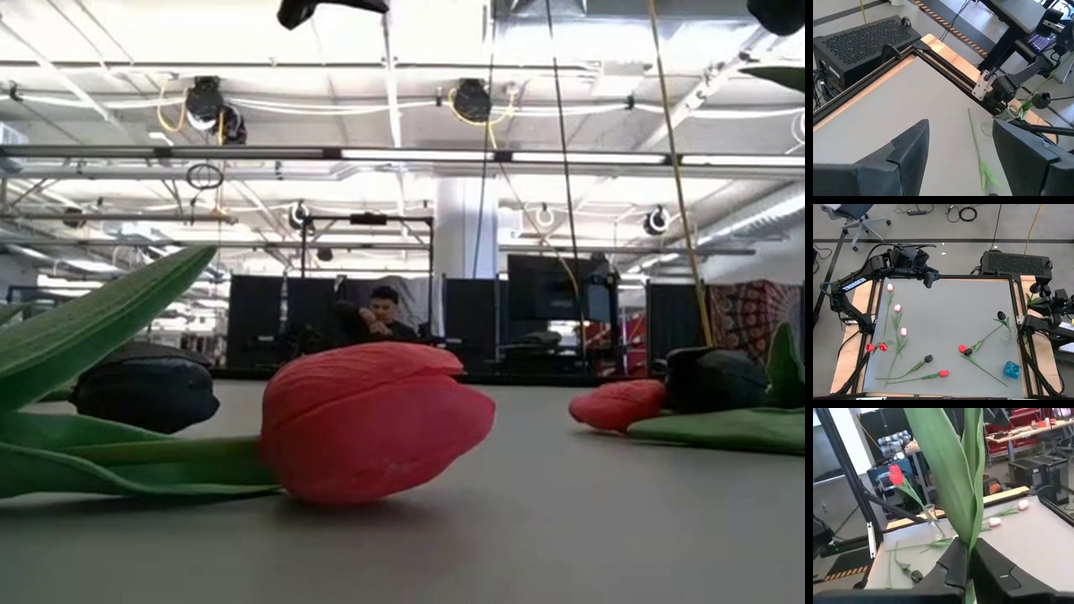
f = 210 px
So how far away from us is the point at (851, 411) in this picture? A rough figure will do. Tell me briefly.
Roughly 4.1 metres from the viewpoint.
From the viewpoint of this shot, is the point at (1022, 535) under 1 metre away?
Yes.
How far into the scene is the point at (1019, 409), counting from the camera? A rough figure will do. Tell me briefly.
Depth: 4.0 metres.
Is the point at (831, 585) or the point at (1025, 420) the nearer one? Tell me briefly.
the point at (831, 585)
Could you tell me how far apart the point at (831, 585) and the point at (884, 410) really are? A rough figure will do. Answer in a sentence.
I get 3.2 metres.
